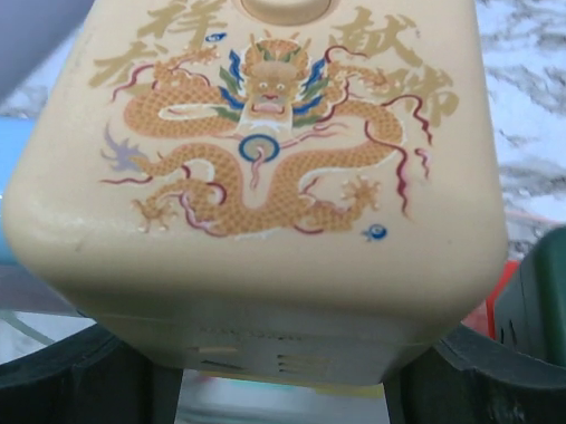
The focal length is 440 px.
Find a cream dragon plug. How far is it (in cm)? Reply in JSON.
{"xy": [255, 184], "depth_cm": 5.4}
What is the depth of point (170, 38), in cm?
6.6
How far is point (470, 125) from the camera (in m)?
0.06
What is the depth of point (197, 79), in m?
0.06
